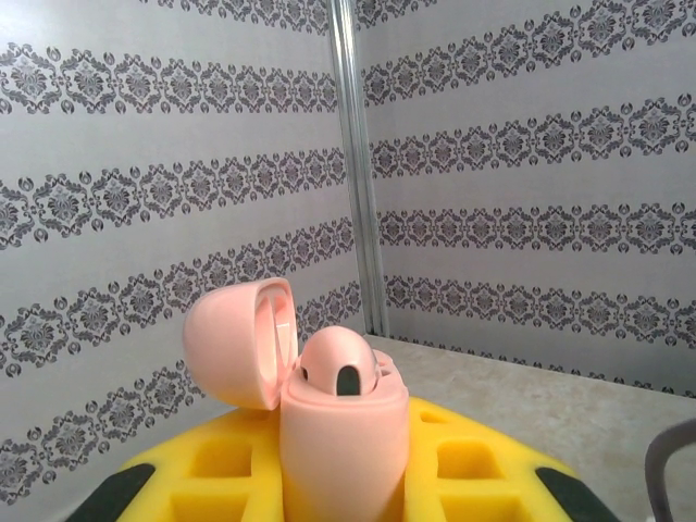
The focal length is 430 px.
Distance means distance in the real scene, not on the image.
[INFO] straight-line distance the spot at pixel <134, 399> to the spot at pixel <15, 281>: 0.202 metres.
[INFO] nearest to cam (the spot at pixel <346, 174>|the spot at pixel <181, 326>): The spot at pixel <181, 326>.
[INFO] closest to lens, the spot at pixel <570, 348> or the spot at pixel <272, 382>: The spot at pixel <272, 382>.
